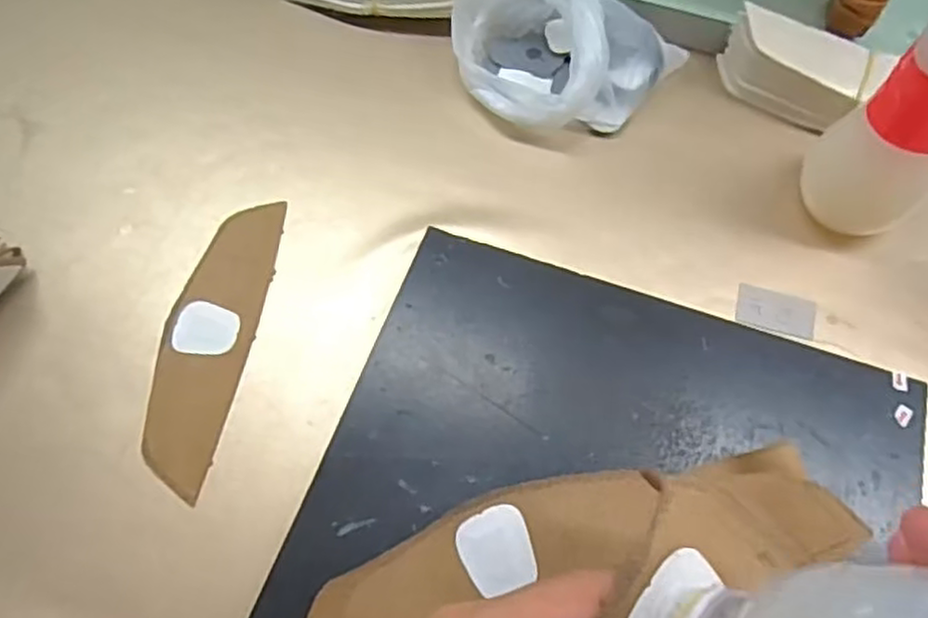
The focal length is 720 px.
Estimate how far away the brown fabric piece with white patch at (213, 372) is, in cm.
44.4
